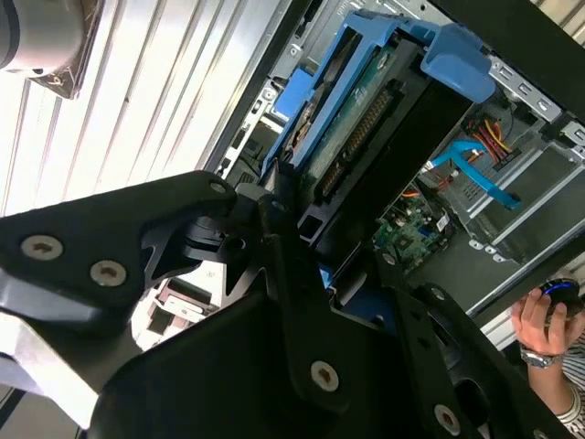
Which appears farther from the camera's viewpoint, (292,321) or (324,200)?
(324,200)

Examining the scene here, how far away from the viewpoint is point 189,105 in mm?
475

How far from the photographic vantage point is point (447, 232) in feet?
1.558

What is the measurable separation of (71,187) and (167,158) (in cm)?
16.5

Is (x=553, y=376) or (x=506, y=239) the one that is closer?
(x=506, y=239)

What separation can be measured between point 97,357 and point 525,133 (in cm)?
41.5

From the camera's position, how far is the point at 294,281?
8.4cm

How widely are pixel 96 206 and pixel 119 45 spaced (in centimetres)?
44.5

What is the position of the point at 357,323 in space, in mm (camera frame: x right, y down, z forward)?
(16, 25, 87)

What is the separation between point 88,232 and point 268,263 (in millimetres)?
41

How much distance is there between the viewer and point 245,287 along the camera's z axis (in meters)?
0.099

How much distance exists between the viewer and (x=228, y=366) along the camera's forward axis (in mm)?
64

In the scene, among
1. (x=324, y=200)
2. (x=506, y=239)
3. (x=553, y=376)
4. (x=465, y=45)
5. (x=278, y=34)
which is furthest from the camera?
(x=553, y=376)

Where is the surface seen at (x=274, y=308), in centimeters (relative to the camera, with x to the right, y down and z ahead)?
(-0.3, 1.9, 7.8)

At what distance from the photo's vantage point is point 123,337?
0.068m

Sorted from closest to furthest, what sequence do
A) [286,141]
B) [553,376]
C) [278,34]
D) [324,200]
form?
[324,200], [286,141], [278,34], [553,376]

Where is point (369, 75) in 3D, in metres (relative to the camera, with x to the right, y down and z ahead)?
(0.027, -0.049, 0.124)

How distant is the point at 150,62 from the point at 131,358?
0.464 metres

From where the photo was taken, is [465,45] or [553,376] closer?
[465,45]

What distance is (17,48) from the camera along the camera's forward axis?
0.353 metres

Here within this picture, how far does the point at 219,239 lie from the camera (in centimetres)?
11.0

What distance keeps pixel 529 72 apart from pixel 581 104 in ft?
0.175

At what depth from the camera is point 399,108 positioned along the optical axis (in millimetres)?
109
